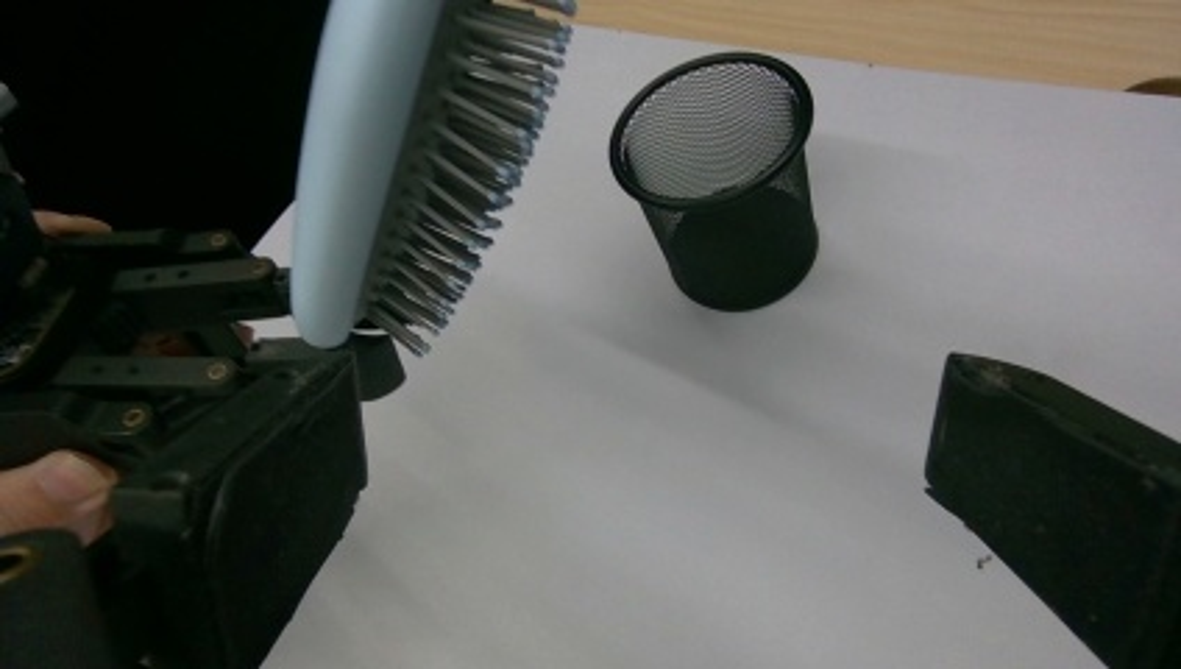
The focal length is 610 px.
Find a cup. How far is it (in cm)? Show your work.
Position in the image: (711, 132)
Edges: (708, 57), (718, 308)
Size in the image = √((718 - 708)² + (308 - 57)²) = 251 px
Actual size ≈ 12.4 cm
Distance from the camera = focal length × actual size / size in the image = 610 × 12.4 / 251 = 30.1 cm
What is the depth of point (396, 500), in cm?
35.5
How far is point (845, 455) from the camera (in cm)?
27.5
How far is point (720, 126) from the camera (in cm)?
30.9
